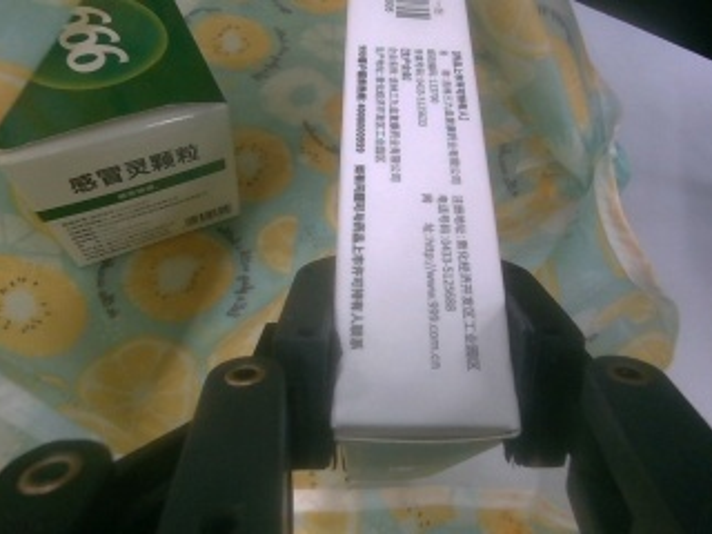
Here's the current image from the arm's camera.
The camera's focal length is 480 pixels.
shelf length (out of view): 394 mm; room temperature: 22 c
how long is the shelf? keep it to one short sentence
the shelf is 394 mm long.
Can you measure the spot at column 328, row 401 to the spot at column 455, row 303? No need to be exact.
About 23 mm.
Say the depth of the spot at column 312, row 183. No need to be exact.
About 254 mm.
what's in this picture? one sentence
a dark gripper is holding a long white box with chinese text over a blue-green sheet with a yellow fruit pattern, and a green and white box sits at the left.
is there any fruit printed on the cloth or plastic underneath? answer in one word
yes
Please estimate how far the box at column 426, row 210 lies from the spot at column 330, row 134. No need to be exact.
About 201 mm.
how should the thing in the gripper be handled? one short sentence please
hold it gently by its sides so the thin carton doesn't get crushed.
